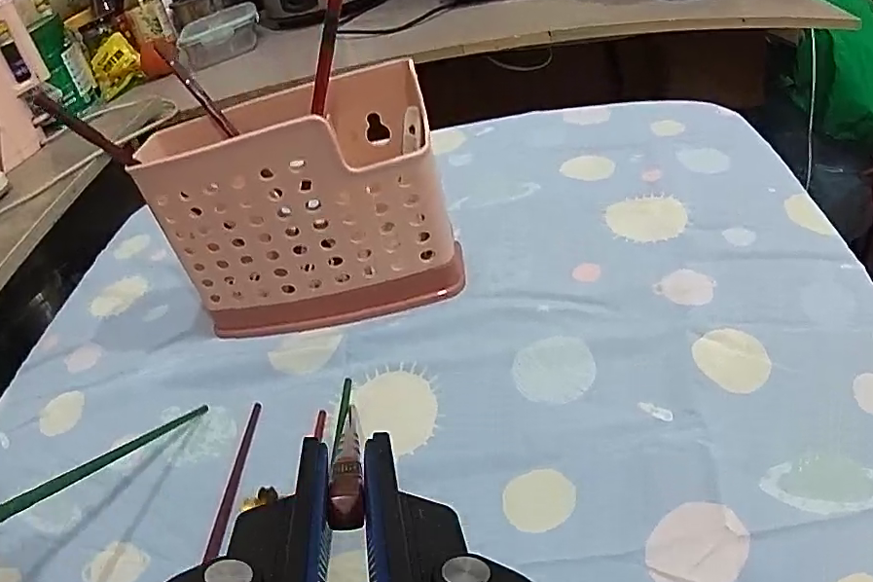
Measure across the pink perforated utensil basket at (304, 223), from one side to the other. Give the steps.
Physical size ≈ 15.9 cm
Edges: (265, 95), (323, 325)
Size in the image = √((323 − 265)² + (325 − 95)²) = 237 px
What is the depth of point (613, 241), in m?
0.38
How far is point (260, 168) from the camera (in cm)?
34.1
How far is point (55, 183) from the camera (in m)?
0.66
